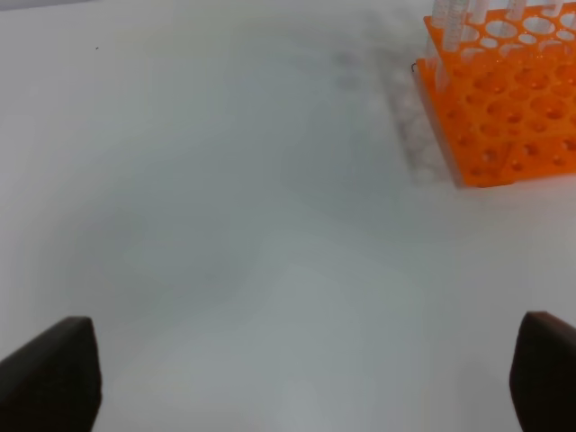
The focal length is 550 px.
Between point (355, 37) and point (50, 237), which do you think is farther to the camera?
point (355, 37)

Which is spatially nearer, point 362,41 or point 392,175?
point 392,175

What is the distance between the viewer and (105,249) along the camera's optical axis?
39.1 cm

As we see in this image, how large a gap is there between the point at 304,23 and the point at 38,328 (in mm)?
392

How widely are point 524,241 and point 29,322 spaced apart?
13.52 inches

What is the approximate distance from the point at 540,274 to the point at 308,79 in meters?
0.264

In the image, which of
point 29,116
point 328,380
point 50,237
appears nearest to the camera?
point 328,380

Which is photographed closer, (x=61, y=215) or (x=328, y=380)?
(x=328, y=380)

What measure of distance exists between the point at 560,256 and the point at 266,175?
22.3cm

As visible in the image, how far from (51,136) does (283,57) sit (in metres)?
0.225

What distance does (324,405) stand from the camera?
1.060 feet

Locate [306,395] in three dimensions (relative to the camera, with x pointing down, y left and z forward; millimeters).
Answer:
(109, -11, 327)

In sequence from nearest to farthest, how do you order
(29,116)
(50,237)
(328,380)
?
(328,380)
(50,237)
(29,116)

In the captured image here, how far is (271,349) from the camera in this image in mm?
345

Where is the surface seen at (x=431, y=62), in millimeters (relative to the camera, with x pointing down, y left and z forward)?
(-134, -128, 494)

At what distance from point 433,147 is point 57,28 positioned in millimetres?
393

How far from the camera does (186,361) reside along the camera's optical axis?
0.339m

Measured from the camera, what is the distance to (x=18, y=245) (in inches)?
15.46

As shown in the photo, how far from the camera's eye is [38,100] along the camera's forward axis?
0.492m

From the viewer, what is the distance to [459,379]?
1.096 ft

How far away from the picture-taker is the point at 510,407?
324 millimetres

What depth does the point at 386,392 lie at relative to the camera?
12.93 inches

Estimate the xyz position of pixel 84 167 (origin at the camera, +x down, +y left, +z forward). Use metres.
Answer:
(-0.035, 0.163, 0.441)
